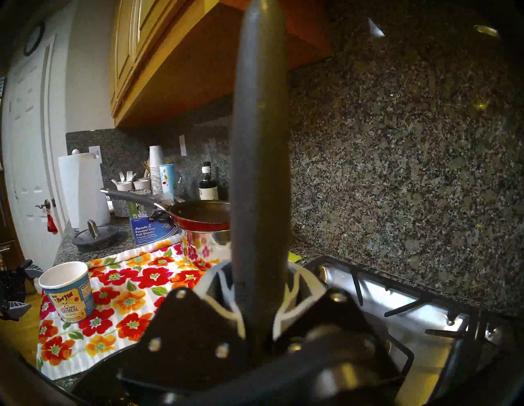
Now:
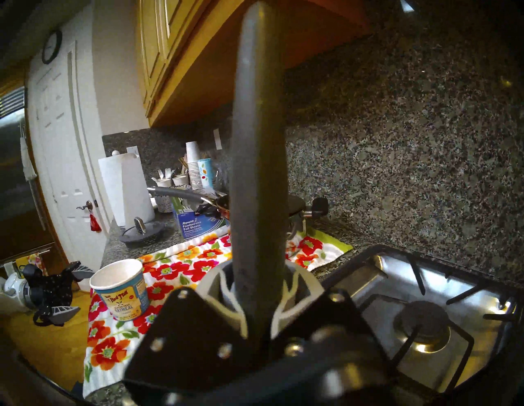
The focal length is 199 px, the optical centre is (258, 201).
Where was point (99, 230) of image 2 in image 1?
[55, 231]
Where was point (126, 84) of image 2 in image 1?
[96, 82]
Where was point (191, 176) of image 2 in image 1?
[152, 180]
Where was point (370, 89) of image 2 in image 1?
[324, 110]
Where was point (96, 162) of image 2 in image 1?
[56, 160]
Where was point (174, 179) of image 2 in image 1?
[136, 183]
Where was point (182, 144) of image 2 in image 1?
[146, 147]
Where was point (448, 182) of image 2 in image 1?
[391, 199]
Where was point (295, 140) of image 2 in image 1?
hidden
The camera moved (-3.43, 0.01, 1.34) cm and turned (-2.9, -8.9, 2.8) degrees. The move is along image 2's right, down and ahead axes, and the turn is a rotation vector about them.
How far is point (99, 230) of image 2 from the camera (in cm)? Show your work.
In image 1: (55, 231)
Lens distortion: too large to triangulate
Depth ≈ 136.2 cm
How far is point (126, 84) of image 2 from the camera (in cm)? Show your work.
In image 1: (96, 82)
Lens distortion: too large to triangulate
Depth ≈ 114.4 cm
